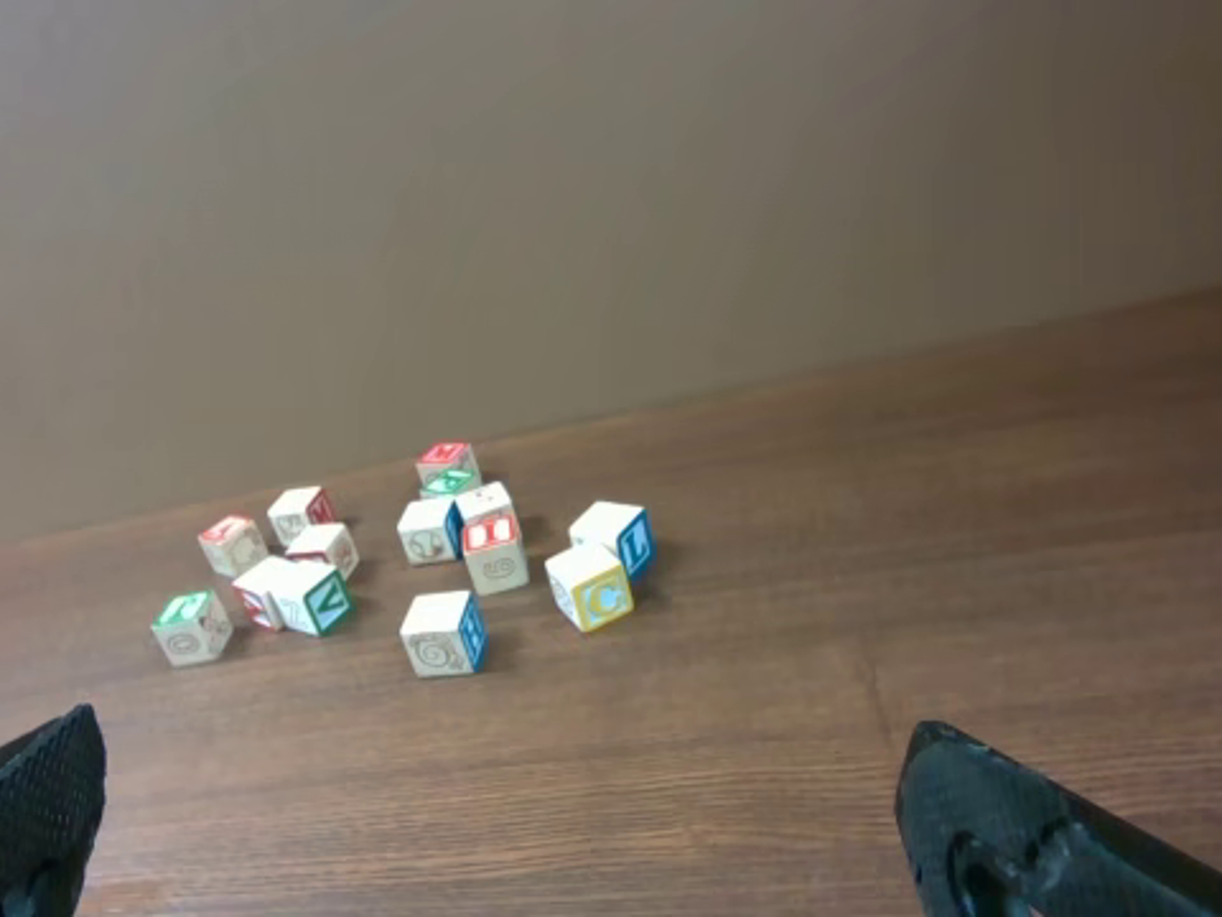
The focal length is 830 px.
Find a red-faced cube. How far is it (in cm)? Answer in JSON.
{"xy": [495, 556], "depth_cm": 44.8}
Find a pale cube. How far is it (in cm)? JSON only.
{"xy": [444, 625], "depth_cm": 39.3}
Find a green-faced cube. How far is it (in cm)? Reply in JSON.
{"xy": [189, 625], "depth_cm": 47.0}
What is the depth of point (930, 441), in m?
0.47
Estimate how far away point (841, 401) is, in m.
0.54
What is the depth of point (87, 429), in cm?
68.2
